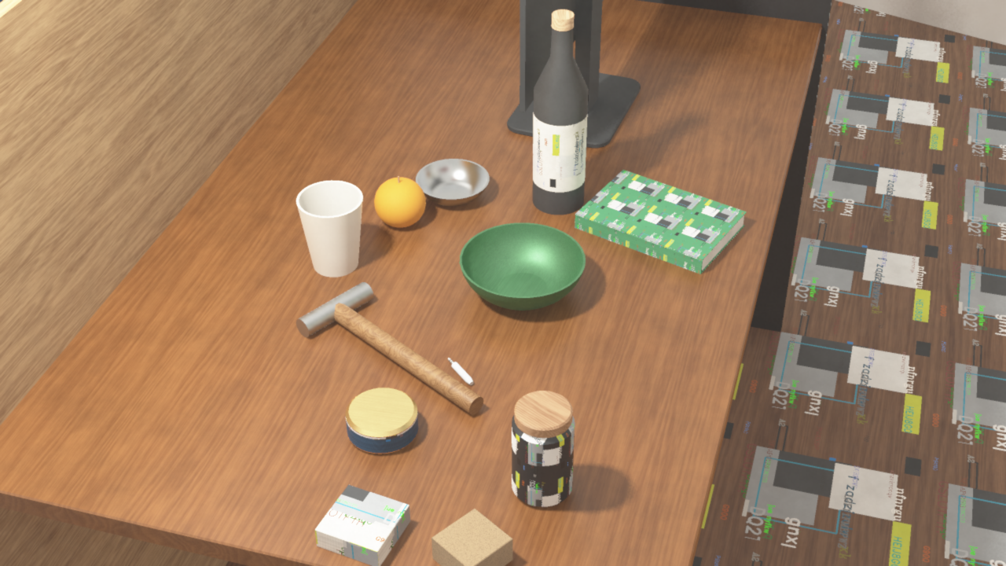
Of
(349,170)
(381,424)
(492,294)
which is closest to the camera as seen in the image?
(381,424)

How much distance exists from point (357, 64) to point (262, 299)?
654 mm

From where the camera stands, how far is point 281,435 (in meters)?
1.655

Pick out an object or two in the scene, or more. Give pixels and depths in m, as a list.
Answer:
- plug (461, 372): 1.733 m
- cup (332, 233): 1.845 m

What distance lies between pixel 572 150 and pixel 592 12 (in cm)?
28.4

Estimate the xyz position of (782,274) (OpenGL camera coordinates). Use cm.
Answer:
(57.1, 1.7, -283.7)

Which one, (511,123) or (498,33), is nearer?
(511,123)

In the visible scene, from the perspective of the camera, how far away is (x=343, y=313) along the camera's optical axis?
180.1 centimetres

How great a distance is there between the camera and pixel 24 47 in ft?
5.208

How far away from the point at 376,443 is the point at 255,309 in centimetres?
33.2

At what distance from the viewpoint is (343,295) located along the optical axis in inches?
71.95

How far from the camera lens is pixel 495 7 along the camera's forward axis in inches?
100.29

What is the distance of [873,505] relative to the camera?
2.531 m

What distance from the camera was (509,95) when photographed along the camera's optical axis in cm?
229.3

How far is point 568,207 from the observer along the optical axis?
2014 mm

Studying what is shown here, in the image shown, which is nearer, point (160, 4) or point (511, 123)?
point (160, 4)

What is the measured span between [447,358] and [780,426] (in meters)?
1.128

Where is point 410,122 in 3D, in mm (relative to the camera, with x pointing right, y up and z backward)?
(-148, 258, -2226)
